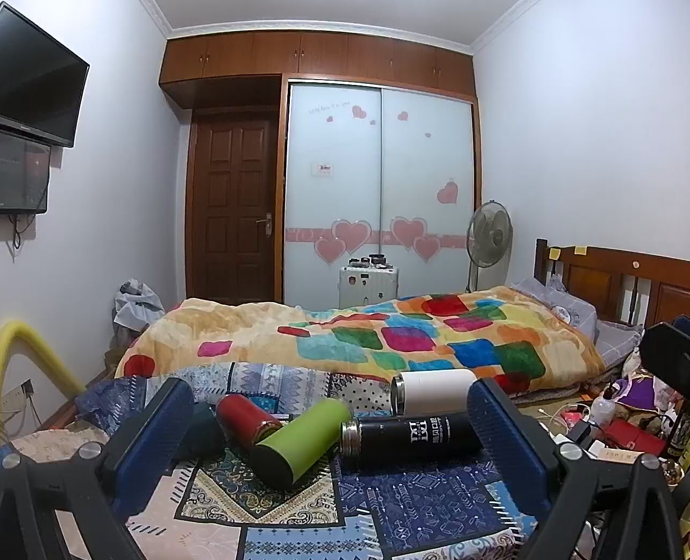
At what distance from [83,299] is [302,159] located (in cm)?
166.3

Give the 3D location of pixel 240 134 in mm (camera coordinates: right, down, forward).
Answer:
(-915, -1298, 2636)

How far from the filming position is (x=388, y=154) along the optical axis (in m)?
2.258

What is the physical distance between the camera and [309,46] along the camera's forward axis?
2024 millimetres

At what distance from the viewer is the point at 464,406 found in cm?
46.7

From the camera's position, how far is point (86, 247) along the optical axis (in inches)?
51.06

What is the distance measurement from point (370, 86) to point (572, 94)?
1444mm

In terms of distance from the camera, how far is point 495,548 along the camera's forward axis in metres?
0.221

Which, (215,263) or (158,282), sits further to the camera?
(215,263)

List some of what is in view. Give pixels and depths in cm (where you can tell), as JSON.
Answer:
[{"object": "colourful blanket", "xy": [384, 337], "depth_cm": 97.0}, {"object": "white cup", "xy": [432, 390], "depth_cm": 46.9}, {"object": "patterned cloth", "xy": [308, 547], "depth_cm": 23.7}, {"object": "yellow foam tube", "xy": [14, 331]}, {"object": "red cup", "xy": [244, 417], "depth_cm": 40.1}, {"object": "dark teal cup", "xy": [204, 432], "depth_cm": 36.1}]

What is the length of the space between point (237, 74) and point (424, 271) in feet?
6.632

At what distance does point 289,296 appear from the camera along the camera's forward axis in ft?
7.602

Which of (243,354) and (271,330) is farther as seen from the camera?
(271,330)

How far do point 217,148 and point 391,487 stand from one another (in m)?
2.946

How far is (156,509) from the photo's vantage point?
0.824 ft

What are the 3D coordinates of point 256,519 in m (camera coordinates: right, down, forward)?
(-0.090, 0.251, 0.270)

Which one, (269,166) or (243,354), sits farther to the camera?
(269,166)

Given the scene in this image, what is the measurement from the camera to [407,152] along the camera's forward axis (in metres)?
2.269
